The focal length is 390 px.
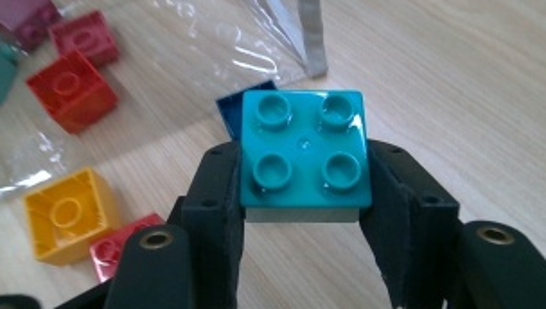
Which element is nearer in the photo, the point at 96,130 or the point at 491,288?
the point at 491,288

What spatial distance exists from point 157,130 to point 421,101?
142 mm

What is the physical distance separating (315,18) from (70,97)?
0.420ft

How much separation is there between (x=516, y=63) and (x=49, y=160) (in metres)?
0.258

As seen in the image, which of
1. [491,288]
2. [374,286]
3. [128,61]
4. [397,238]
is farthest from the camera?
[128,61]

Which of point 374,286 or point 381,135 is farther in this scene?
point 381,135

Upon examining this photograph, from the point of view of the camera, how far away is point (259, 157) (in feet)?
0.338

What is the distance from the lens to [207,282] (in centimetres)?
7.6

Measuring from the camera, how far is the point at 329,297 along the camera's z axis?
17.0 cm

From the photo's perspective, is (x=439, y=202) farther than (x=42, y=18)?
No

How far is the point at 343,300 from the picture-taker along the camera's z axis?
169 mm

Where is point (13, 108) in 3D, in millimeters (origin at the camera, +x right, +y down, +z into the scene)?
(-147, -26, 218)

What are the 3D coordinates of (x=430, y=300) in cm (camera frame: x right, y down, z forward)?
(3.1, 2.9, 7.9)

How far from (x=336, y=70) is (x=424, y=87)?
1.90 inches

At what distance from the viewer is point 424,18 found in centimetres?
23.1

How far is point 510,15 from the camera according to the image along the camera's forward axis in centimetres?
22.9

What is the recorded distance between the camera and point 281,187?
9.5cm

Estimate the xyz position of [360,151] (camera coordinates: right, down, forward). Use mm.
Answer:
(23, -1, 103)

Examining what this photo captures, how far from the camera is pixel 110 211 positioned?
17.7 cm

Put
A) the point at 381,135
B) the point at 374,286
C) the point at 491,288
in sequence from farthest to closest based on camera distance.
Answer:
the point at 381,135, the point at 374,286, the point at 491,288

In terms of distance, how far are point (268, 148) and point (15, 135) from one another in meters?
0.175

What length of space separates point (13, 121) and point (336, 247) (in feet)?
0.613

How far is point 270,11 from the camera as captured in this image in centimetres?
23.8
